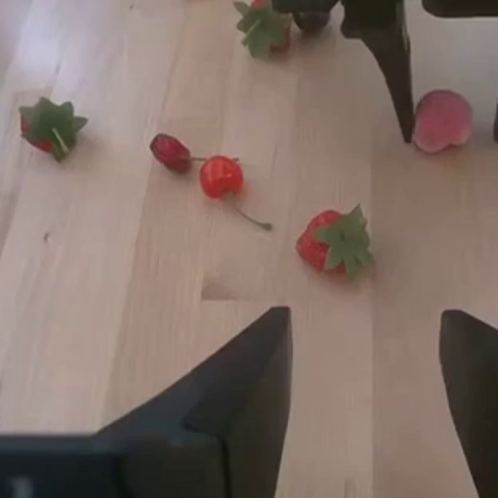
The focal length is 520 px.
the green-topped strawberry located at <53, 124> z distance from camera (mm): 330
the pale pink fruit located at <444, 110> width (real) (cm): 3.0
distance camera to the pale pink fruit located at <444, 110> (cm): 27.4
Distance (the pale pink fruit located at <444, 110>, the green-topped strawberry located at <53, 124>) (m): 0.244
